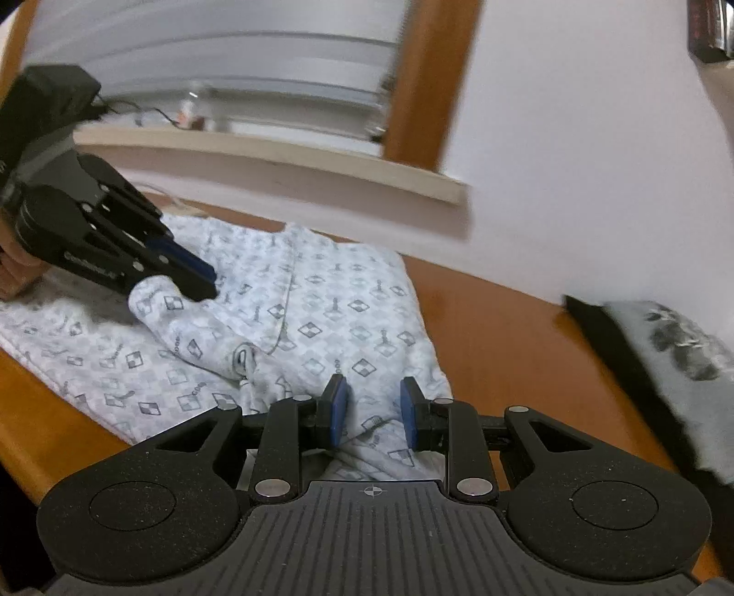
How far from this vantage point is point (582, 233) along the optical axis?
15.54 inches

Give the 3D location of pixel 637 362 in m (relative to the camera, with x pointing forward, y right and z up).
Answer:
(0.285, 0.277, -0.056)

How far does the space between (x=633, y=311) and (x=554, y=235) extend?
152 mm

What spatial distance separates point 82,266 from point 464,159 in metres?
0.400

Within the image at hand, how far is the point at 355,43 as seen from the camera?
15.99 inches

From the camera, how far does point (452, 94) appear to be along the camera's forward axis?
0.348 metres

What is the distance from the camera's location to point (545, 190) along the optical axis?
1.258 ft

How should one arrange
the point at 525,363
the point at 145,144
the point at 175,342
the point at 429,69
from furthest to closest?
the point at 145,144 > the point at 429,69 > the point at 525,363 > the point at 175,342

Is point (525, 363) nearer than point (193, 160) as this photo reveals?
Yes

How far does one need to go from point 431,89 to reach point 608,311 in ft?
1.189

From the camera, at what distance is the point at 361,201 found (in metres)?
0.434

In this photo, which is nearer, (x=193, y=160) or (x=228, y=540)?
(x=228, y=540)

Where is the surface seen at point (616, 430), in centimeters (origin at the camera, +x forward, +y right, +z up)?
(20.0, 18.0, -9.1)

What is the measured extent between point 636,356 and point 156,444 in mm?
407

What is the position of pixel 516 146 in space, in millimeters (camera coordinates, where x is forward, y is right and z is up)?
(368, 174, 200)

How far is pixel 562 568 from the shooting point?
3.6 cm

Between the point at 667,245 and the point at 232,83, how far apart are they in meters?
0.727

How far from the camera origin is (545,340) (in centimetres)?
31.7

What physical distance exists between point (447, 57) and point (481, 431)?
0.421 metres

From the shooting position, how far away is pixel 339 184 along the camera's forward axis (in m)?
0.429

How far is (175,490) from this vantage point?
5.0 centimetres

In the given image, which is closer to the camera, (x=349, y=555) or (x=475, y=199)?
(x=349, y=555)

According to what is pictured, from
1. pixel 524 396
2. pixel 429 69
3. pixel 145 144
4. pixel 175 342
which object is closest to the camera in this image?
pixel 175 342
